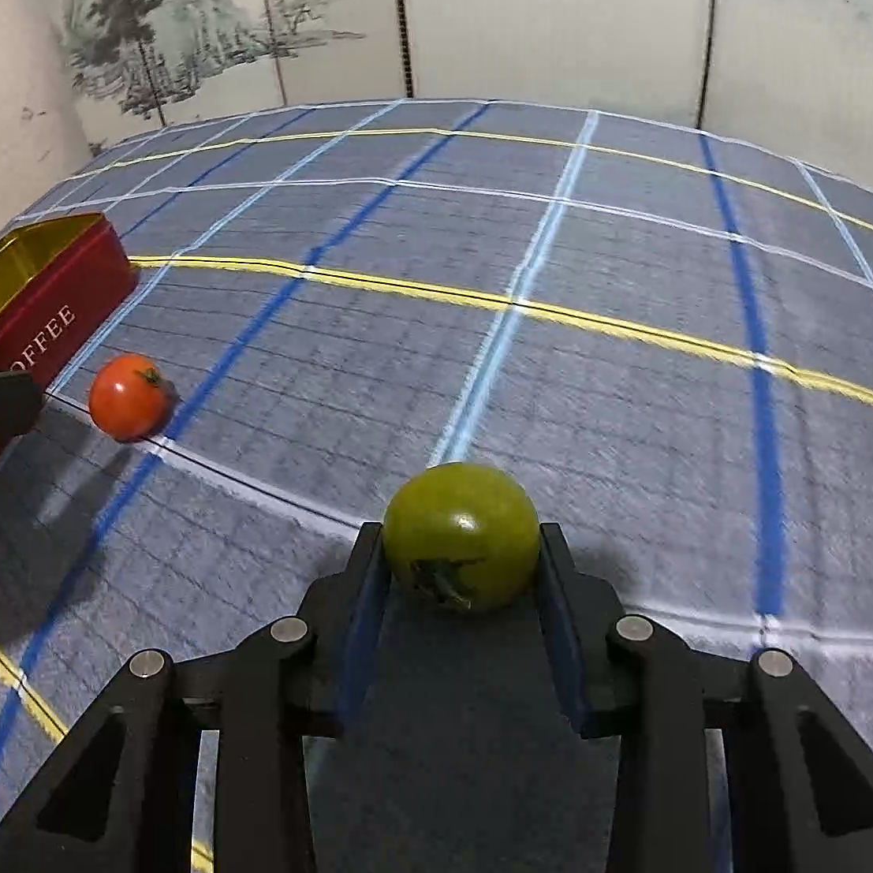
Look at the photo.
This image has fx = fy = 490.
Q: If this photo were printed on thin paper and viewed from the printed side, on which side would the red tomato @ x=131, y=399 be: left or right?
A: left
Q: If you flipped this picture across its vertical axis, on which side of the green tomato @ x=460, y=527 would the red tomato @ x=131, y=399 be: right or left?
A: right
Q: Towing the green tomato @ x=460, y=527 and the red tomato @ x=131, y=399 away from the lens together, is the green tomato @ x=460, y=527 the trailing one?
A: yes
